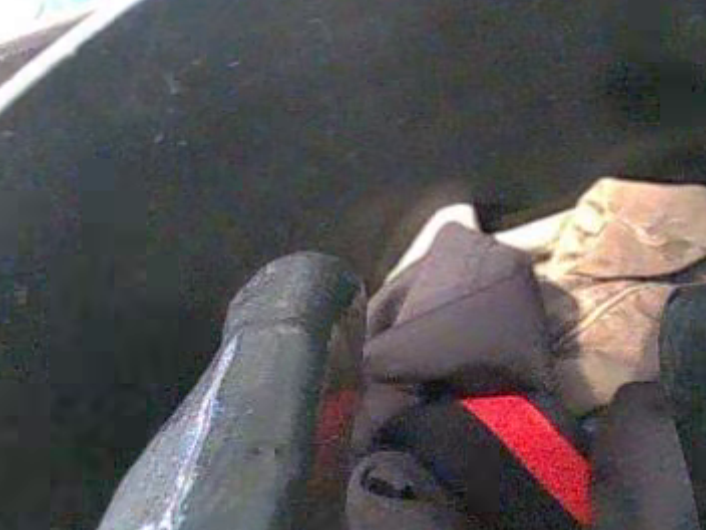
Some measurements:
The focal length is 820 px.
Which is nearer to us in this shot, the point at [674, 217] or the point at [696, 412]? The point at [696, 412].
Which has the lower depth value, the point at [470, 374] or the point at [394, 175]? The point at [470, 374].
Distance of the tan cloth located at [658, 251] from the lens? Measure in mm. 249 mm.
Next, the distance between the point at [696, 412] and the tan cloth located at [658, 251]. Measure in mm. 173 mm.
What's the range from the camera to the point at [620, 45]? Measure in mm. 233 mm.
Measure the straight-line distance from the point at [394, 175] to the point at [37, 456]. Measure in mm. 144 mm.
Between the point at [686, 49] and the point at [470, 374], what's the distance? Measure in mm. 115 mm.
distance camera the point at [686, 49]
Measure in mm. 224 mm.
